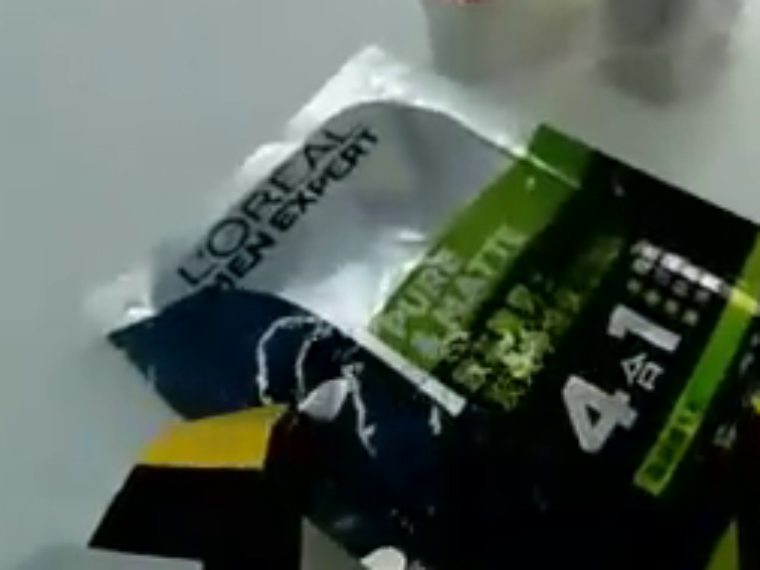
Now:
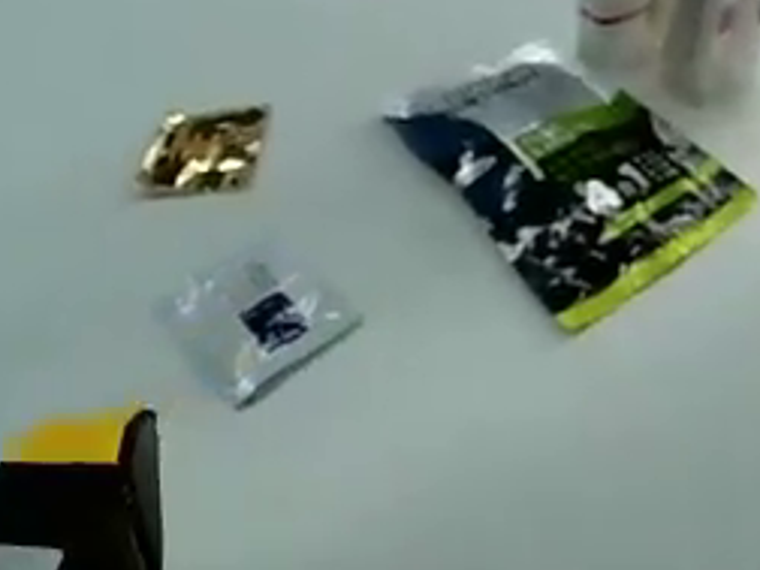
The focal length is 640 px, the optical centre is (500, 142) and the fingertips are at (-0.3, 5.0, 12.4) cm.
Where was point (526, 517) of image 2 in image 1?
out of view
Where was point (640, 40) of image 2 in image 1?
[544, 7]
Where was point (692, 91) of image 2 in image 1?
[663, 85]
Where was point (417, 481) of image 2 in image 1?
out of view
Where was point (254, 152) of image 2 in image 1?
out of view
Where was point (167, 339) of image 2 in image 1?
out of view
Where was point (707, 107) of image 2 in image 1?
[682, 104]
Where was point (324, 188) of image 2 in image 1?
[58, 506]
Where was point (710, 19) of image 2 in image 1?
out of view
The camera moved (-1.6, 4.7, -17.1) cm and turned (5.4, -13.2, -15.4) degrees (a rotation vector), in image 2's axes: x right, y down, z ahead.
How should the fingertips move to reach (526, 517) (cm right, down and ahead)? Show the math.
Same point in image 1: out of view, so can't triangulate
Depth by eye ~ 18.1 cm
Right of the camera ~ 0.8 cm
Down from the camera ~ 12.1 cm
Offset = (right, down, depth) - fingertips = (0.8, 12.1, 18.1) - (-0.3, 5.0, 12.4) = (1.1, 7.1, 5.7) cm
Between the fingers? no
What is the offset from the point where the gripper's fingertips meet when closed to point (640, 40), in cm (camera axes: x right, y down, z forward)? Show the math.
Same point in image 1: (544, 7)
Lens distortion: small
Corrected for the turn = (544, 7) rotated by (-5.4, 13.2, 15.4) degrees = (722, 101)
Shift in x = 722 - 640 = 82 px
Pixels from centre = 722 - 500 = 222 px
Depth = (focal length * move right - pixels from centre * move ahead) / shift = (640 * (-1.6) - 222 * (-17.1)) / 82 = (-1024 - (-3796.2)) / 82 = 2772.2 / 82 = 33.8 cm
Right of the camera ~ 7.6 cm
Down from the camera ~ -5.6 cm
Offset = (right, down, depth) - fingertips = (7.6, -5.6, 33.8) - (-0.3, 5.0, 12.4) = (7.9, -10.6, 21.4) cm
Between the fingers? no
